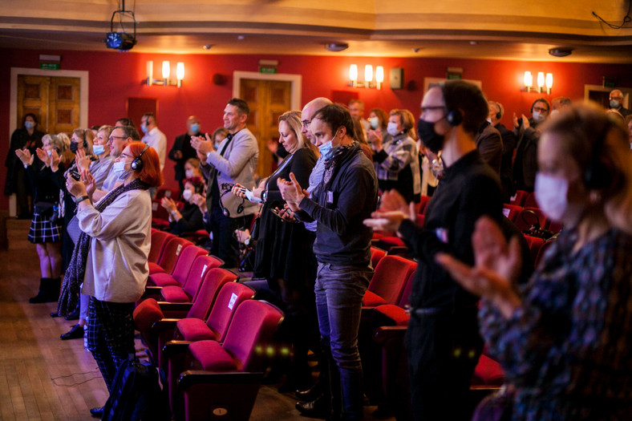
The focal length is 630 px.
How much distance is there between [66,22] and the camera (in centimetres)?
791

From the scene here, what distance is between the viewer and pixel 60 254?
18.7ft

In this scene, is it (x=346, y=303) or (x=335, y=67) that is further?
(x=335, y=67)

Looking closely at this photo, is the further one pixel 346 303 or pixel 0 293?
pixel 0 293

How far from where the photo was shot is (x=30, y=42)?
9086 millimetres

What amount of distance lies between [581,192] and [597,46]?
8628 millimetres

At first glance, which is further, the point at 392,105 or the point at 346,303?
the point at 392,105

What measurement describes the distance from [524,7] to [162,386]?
6.93 metres

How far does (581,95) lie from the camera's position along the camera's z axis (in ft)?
36.1

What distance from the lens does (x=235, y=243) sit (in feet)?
16.7

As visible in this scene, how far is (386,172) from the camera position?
541 centimetres

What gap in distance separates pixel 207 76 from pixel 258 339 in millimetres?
8125

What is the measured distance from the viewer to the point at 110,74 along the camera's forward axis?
9.98 m

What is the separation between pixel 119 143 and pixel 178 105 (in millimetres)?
6285

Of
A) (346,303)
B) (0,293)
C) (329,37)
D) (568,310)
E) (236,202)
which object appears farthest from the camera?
(329,37)

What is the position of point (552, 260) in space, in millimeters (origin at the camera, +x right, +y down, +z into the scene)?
(523, 110, 1387)

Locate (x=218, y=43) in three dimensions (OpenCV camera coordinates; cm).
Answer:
(-144, -247, 928)

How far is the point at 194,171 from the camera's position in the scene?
718cm

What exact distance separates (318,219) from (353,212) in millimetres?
154

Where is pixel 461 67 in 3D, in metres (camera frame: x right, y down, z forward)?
(2.49, -2.44, 10.70)

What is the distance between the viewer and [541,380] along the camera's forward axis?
135 centimetres

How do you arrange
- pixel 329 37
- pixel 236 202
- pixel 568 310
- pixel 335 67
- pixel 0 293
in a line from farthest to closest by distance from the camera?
1. pixel 335 67
2. pixel 329 37
3. pixel 0 293
4. pixel 236 202
5. pixel 568 310

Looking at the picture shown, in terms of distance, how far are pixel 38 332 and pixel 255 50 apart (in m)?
6.36
